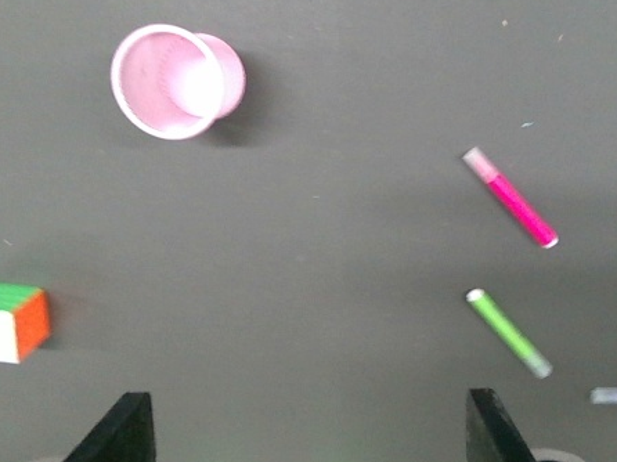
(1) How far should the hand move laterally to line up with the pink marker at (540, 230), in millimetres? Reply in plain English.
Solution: Relative to the jaws, the side-to-side position of the pink marker at (540, 230) is 207 millimetres right.
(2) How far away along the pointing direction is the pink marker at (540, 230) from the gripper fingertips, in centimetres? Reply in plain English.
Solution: Ignoring sideways offset, the pink marker at (540, 230) is ahead of the fingertips along the gripper's pointing direction by 38.5 centimetres.
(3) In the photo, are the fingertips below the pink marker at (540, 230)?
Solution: Yes.
